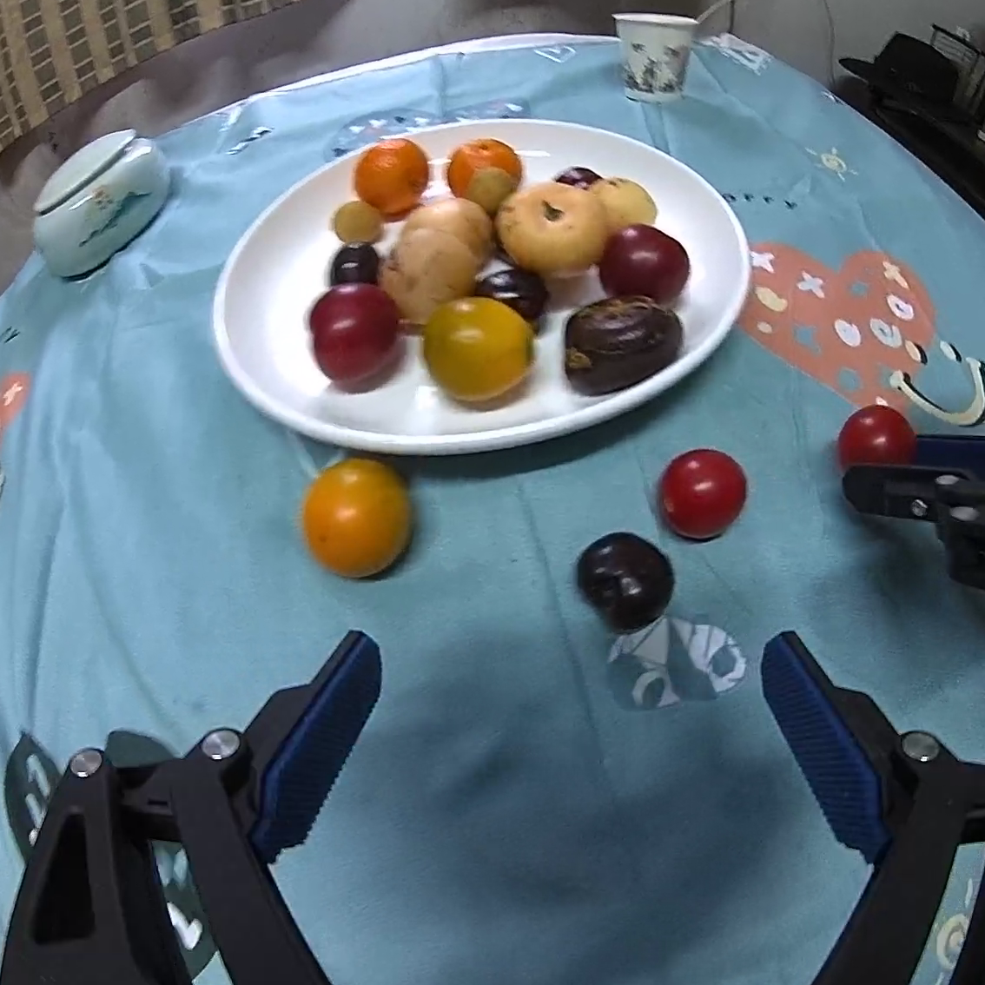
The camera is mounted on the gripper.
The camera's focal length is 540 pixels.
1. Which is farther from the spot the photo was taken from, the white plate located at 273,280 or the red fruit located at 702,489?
the white plate
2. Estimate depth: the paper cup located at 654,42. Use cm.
32.4 cm
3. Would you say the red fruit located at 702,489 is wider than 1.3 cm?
yes
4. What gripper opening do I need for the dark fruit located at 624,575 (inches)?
1.1 in
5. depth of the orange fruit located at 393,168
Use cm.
23.9 cm
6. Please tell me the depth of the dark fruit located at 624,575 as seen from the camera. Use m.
0.161 m
